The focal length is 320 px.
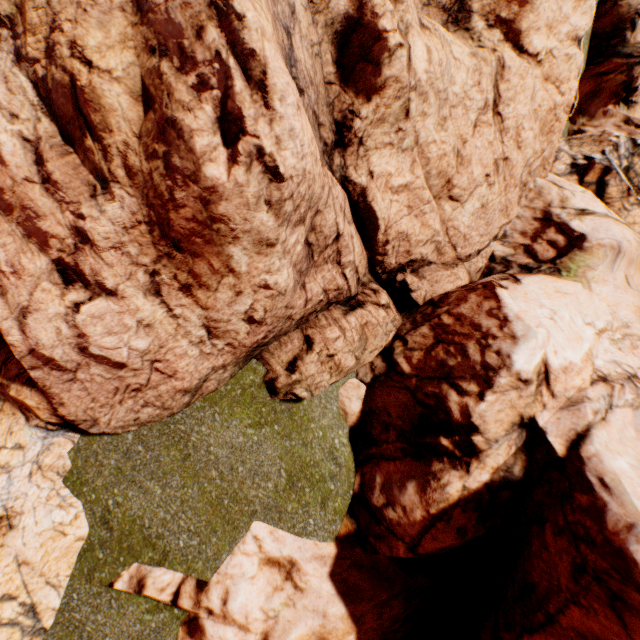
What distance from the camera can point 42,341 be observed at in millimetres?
4789

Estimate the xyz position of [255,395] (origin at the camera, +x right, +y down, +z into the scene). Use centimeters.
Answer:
(-124, 145, 613)

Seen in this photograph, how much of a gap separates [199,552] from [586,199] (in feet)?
37.6

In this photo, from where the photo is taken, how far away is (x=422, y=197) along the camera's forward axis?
6.21 meters

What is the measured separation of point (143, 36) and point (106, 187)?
1862 millimetres

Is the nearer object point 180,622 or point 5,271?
point 5,271

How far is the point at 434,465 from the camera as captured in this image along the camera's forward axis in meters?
5.41

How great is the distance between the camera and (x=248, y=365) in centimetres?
620

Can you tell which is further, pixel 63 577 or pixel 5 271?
pixel 63 577

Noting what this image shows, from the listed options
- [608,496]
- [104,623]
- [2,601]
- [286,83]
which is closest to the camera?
[286,83]

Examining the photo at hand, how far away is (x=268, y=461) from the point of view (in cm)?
598

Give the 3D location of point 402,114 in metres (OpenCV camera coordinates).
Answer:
(1.41, -3.52, 5.49)

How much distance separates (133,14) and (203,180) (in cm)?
231

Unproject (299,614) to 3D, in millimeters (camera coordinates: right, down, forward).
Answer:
(-356, 5119, 5562)

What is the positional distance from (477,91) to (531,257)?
370 cm

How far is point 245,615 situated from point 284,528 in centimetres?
143

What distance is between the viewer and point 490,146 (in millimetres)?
6629

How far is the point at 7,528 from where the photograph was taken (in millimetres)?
5441

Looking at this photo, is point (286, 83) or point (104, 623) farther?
point (104, 623)

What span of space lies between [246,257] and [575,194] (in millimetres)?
8394

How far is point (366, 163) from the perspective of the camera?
18.8 feet

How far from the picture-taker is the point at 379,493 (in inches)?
233

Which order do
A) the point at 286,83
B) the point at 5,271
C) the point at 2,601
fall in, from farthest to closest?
the point at 2,601 > the point at 5,271 > the point at 286,83
